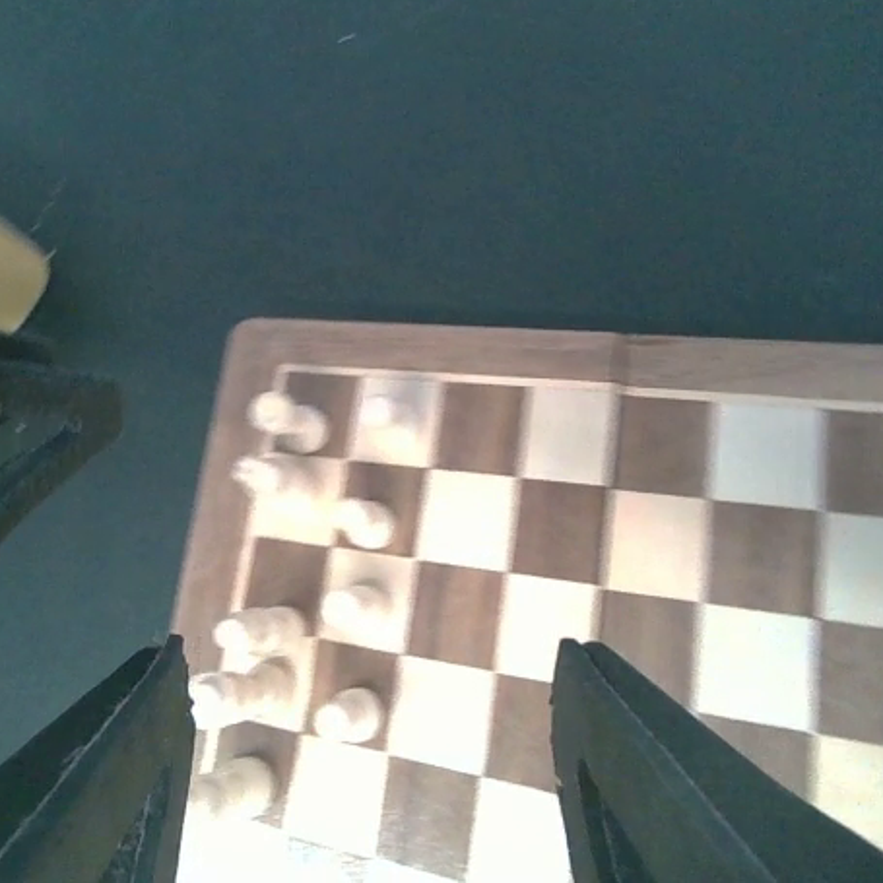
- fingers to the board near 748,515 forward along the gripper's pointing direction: 4.6 inches
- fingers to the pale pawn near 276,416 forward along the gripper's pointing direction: 5.9 inches
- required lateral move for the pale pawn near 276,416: left
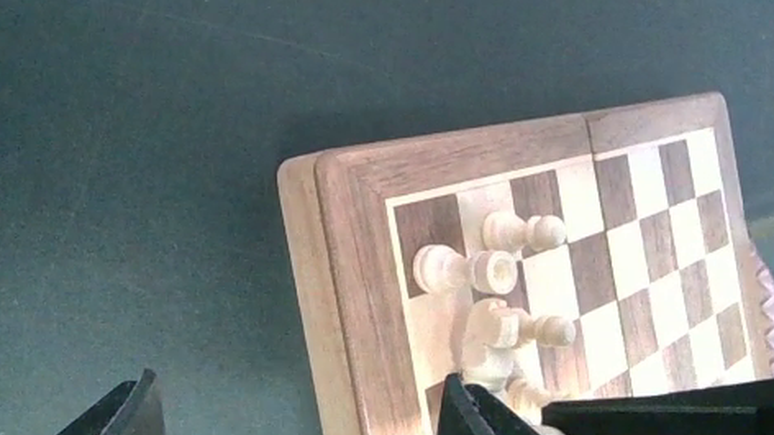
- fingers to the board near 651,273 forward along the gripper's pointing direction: 7.1 inches
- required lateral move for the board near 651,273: right
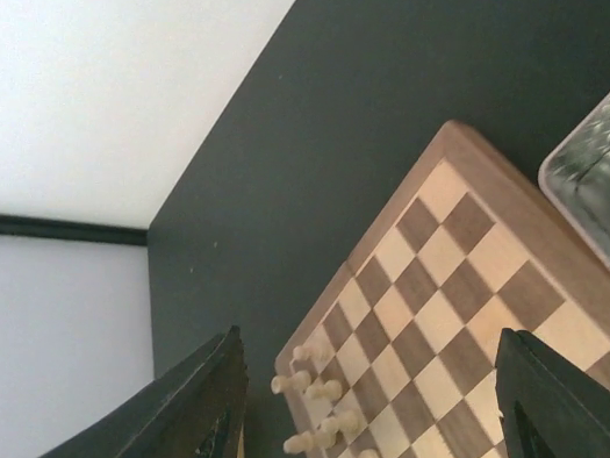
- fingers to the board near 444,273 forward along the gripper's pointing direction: 7.0 inches
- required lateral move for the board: right
